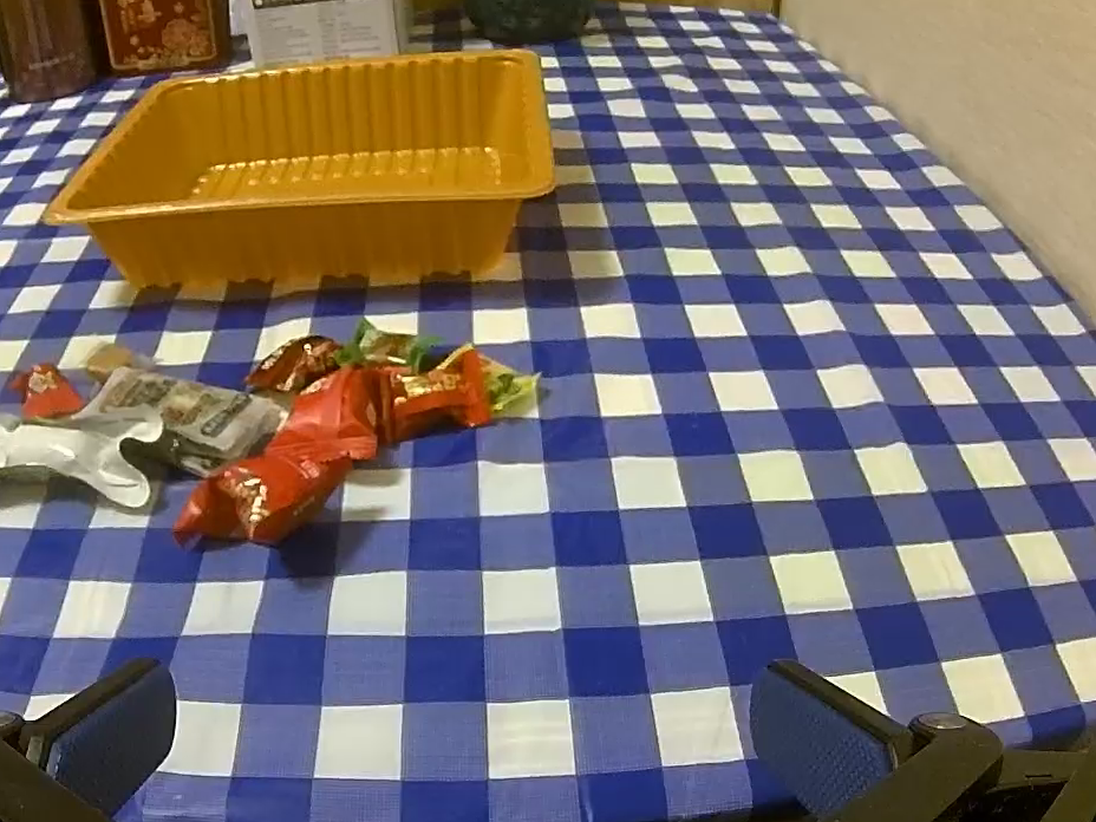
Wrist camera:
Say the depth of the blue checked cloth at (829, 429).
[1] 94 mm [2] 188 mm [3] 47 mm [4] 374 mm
4

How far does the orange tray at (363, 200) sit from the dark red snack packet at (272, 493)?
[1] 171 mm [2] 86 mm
1

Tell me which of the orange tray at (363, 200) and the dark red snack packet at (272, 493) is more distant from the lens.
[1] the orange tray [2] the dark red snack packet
1

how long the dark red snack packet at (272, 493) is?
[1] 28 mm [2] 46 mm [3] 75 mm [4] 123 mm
3

